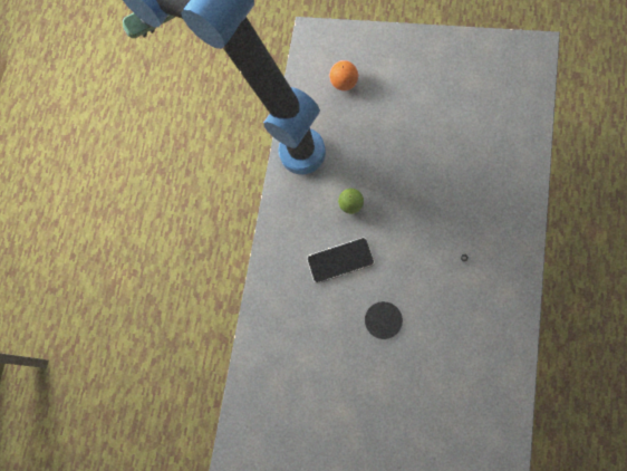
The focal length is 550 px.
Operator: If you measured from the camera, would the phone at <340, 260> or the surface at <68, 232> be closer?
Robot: Pretty sure it's the phone at <340, 260>.
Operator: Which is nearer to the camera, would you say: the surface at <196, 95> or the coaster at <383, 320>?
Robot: It's the coaster at <383, 320>.
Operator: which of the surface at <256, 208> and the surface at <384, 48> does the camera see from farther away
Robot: The surface at <256, 208> lies farther out.
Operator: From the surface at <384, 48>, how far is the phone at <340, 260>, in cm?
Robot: Close to 61 cm.
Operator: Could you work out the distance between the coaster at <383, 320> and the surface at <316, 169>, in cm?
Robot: My estimate is 43 cm.
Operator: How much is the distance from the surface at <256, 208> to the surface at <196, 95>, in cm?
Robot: roughly 56 cm
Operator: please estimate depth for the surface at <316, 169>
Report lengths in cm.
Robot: The surface at <316, 169> sits about 142 cm away.
